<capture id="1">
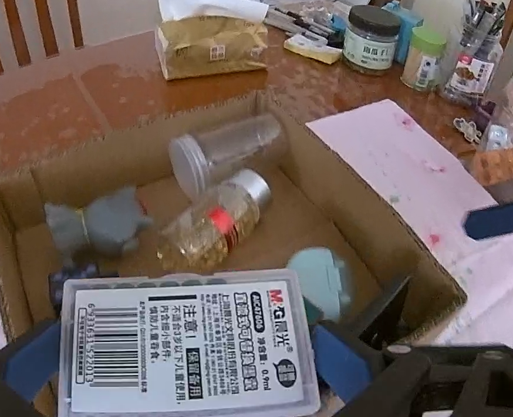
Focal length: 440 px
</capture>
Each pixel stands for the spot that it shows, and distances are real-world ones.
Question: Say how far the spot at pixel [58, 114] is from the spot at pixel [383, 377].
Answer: approx. 18.6 in

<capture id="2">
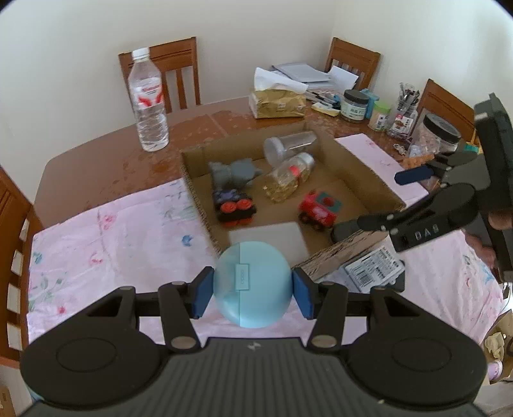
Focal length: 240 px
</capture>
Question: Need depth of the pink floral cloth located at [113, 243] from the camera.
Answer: approx. 12.3 in

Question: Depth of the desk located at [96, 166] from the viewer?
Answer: approx. 17.2 in

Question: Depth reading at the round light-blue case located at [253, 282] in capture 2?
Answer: approx. 5.3 in

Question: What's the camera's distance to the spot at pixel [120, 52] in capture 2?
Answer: approx. 31.6 in

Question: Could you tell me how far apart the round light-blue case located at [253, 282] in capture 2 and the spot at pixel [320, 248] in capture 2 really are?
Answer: approx. 7.7 in

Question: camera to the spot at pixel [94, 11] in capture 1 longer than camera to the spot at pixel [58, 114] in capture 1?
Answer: yes

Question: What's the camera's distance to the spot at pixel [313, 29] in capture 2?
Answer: approx. 45.6 in

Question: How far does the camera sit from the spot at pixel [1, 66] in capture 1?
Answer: approx. 39.0 in

